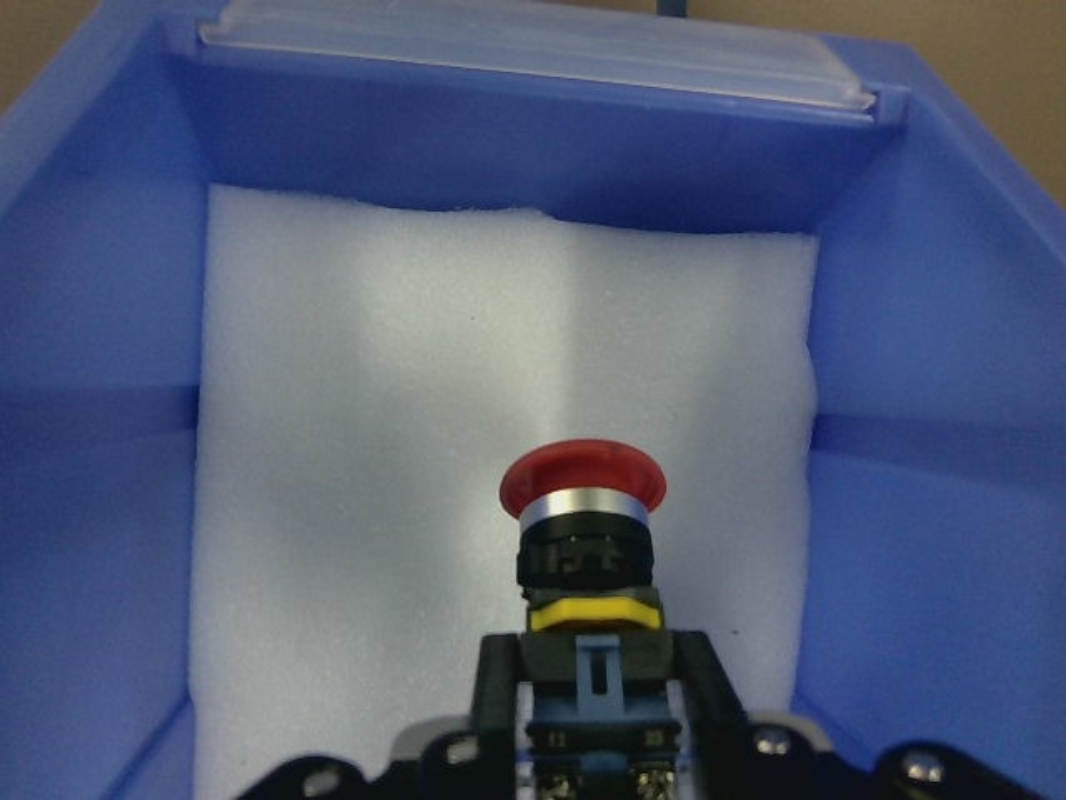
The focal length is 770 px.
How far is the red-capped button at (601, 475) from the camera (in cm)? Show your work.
Physical span ≈ 3.5 cm
Opposite edges: (502, 480), (662, 472)
Span in the image = sqrt((662 - 502)^2 + (480 - 472)^2) = 160 px
Depth = focal length * physical span / span in the image = 770 * 3.5 / 160 = 16.8 cm
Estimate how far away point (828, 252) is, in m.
0.232
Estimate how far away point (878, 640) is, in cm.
20.3
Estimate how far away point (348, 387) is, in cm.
21.8
